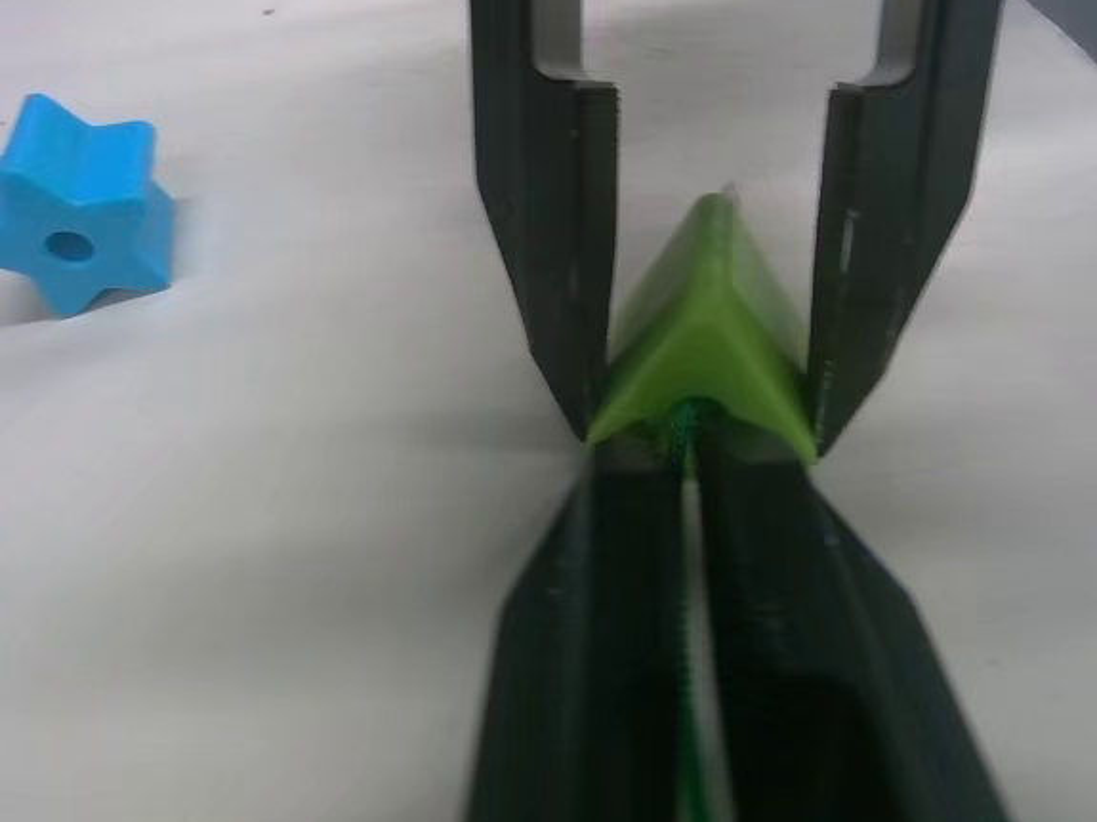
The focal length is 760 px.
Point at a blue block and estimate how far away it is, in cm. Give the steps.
Position in the image: (86, 212)
Edges: (85, 123), (85, 308)
Size in pixels = 308 - 123 = 185 px
Real size ≈ 3.6 cm
Depth = focal length · real size / size in pixels = 760 · 3.6 / 185 = 14.8 cm
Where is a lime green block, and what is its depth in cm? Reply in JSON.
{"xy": [710, 327], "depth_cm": 9.1}
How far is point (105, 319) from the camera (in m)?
0.147
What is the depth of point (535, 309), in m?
0.100
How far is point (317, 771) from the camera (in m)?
0.091
